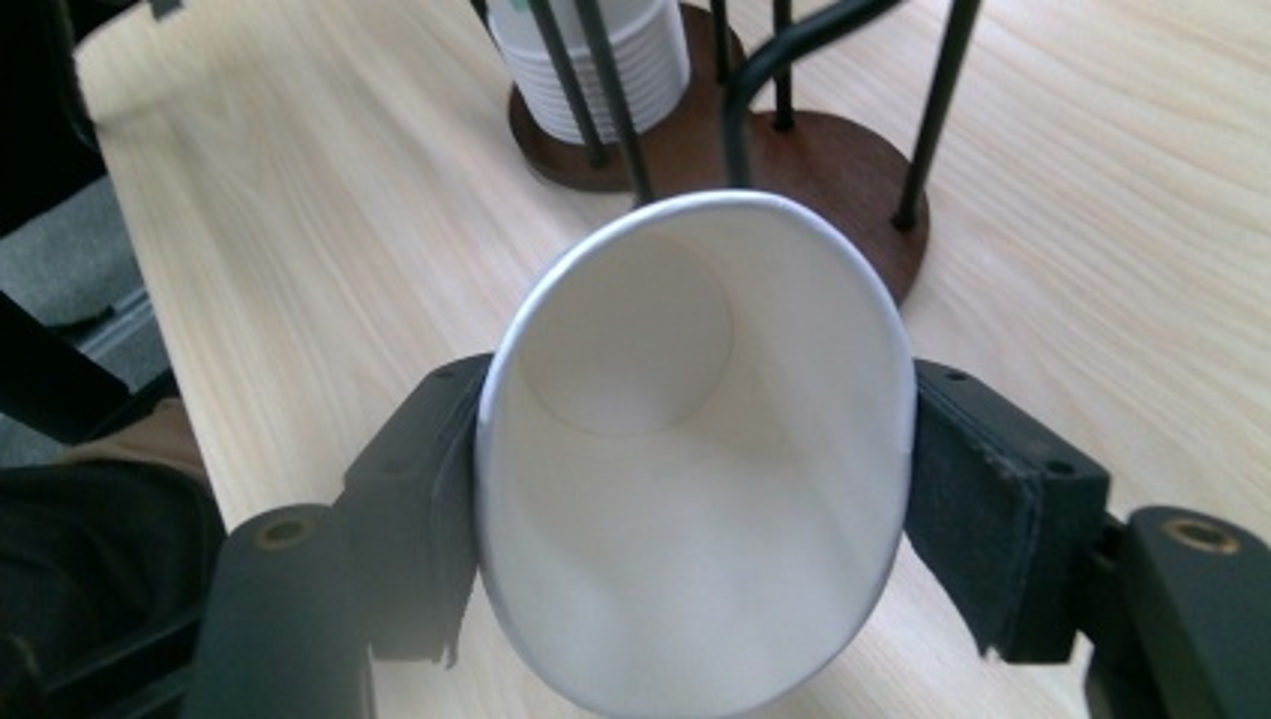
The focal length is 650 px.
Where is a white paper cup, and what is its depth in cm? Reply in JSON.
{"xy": [693, 426], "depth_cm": 16.0}
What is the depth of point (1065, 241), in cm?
21.8
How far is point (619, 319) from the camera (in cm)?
15.2
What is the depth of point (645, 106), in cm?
25.8
